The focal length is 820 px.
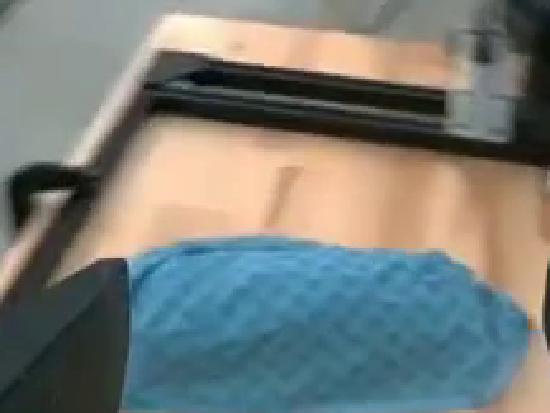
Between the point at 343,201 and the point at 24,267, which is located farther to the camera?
the point at 343,201

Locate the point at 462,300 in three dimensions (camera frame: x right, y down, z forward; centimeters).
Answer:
(12.2, 6.0, 54.1)

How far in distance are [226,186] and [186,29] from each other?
0.246 m

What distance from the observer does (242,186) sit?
701 mm

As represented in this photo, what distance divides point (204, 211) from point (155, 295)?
0.171 metres

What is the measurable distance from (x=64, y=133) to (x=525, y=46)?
1.653 meters

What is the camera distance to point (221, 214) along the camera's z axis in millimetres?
678

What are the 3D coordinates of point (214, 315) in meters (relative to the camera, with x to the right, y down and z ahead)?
(-0.038, 0.066, 0.515)

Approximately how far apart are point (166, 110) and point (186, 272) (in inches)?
11.24

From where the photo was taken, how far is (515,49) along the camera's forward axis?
0.666 meters

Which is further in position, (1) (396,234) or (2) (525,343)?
(1) (396,234)

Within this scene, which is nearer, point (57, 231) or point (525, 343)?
point (525, 343)

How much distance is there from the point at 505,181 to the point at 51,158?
1.555 m

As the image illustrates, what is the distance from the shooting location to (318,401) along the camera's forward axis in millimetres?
532

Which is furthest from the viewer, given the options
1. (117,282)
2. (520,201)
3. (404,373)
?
(520,201)

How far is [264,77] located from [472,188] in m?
0.229

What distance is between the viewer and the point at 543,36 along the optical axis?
640mm

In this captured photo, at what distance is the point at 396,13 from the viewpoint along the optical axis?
257.8 cm

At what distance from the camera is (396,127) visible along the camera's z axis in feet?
2.413

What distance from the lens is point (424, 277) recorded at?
538 millimetres

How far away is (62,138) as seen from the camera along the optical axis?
2119 mm

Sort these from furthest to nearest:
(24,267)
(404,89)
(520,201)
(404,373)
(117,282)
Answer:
(404,89) > (520,201) > (24,267) > (404,373) > (117,282)

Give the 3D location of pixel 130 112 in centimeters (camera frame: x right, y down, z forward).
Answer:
(-13.4, -8.8, 75.6)
